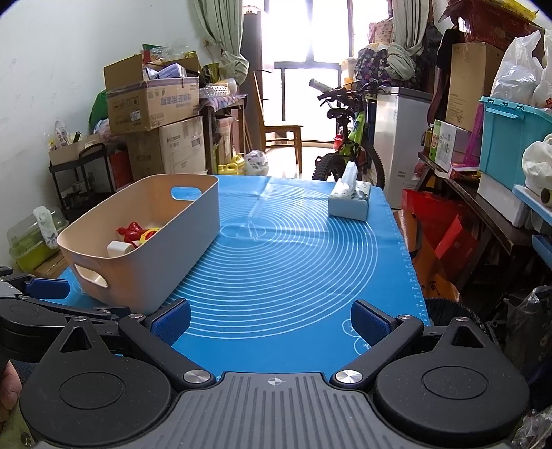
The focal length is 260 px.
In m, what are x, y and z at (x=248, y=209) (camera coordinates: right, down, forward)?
(-0.066, -0.082, 0.625)

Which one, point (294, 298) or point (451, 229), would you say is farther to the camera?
point (451, 229)

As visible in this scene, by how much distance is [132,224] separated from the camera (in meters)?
0.457

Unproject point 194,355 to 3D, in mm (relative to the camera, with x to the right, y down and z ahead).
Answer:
(-100, 139, 288)

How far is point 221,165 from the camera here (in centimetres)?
172.8

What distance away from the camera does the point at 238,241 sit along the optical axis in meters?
0.506

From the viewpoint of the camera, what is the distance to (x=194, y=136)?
130.7 centimetres

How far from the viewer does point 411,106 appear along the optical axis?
48.62 inches

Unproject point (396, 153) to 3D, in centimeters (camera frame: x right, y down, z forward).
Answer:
(76.2, -56.5, 142.7)

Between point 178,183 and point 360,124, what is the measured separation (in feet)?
3.976

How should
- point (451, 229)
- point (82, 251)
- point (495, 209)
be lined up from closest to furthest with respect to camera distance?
point (82, 251) < point (495, 209) < point (451, 229)

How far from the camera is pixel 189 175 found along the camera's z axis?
510 millimetres

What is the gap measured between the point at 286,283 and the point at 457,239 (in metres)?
0.761

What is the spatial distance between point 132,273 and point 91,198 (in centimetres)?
110.0

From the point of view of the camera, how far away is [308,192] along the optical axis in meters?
0.714

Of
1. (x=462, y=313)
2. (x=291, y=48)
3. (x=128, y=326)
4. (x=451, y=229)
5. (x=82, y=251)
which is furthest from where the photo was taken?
(x=291, y=48)

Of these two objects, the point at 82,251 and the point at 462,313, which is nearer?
the point at 82,251

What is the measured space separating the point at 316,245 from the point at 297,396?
1.455 ft

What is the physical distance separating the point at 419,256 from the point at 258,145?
185.7cm

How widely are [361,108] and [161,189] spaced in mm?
1329

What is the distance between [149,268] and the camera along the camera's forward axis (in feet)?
1.001

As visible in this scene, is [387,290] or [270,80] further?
[270,80]

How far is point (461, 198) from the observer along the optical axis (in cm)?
102.5
